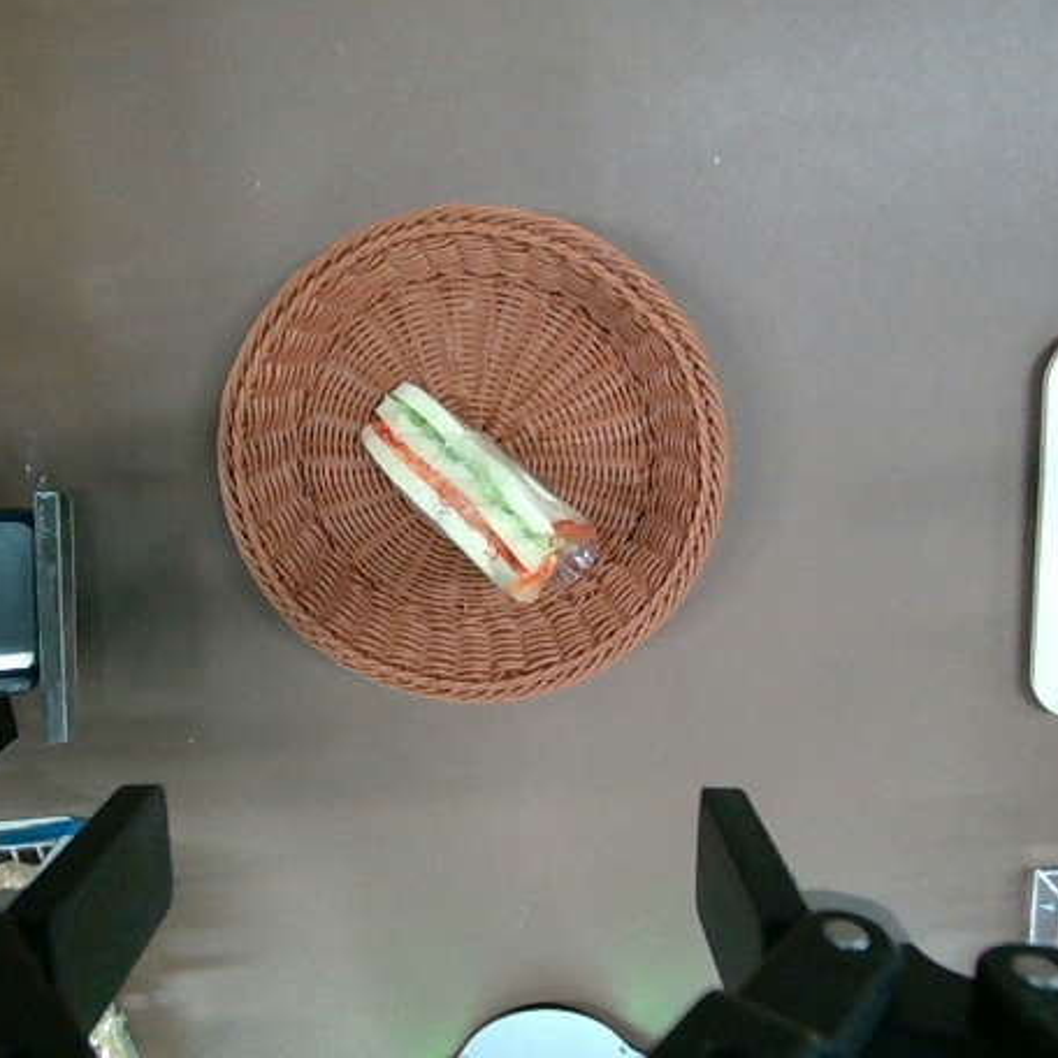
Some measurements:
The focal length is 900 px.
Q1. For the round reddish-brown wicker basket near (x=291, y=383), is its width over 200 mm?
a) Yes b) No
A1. a)

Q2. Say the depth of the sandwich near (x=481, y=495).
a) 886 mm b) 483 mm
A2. b)

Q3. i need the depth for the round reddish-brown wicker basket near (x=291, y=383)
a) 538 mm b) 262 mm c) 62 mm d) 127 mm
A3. a)

